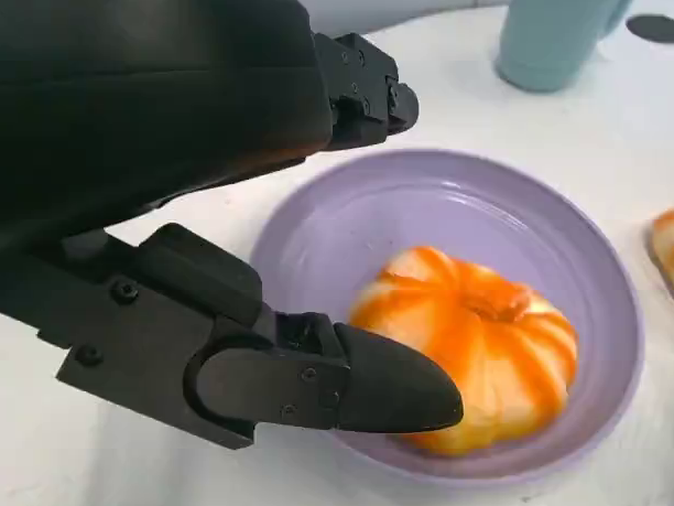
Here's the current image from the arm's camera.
> Am I right that the plate at (443, 205) is closer to the camera than point (63, 416), or not? (yes/no)
No.
> Please report how much more distance separates the camera from the cup at (552, 33) than from point (362, 482). Answer in centimeters.
14
> depth from camera for point (409, 455)
Answer in centimeters.
20
> what is distance between the cup at (552, 33) and the plate at (443, 205)
Answer in centimeters.
18
